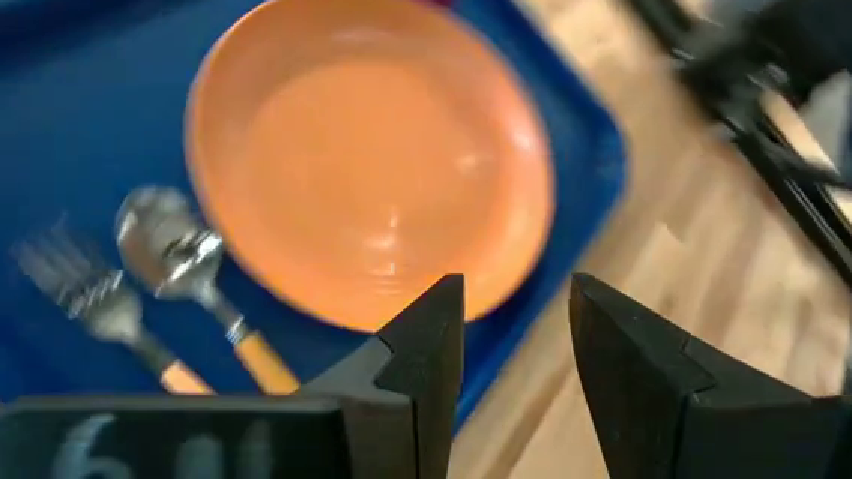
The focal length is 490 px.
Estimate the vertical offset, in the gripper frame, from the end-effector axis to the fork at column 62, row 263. Move the gripper 0.05 meters down.
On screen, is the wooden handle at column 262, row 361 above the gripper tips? No.
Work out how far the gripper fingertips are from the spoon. About 0.25 meters straight-line.
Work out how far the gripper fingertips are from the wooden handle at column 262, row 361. About 0.22 meters straight-line.
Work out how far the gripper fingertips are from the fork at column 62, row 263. About 0.26 meters straight-line.
